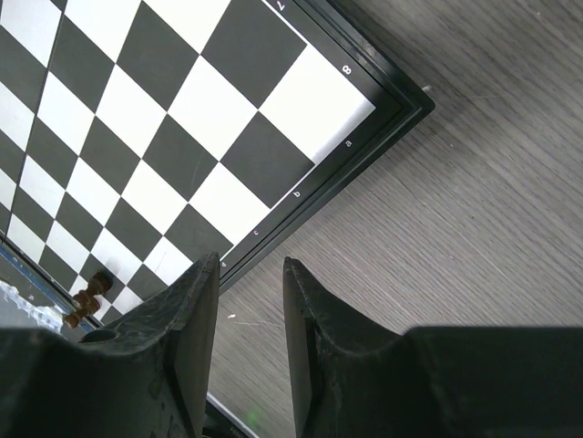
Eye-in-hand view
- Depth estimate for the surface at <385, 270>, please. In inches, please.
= 8.5
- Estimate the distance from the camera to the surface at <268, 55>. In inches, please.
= 6.3
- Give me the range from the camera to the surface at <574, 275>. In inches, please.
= 7.2
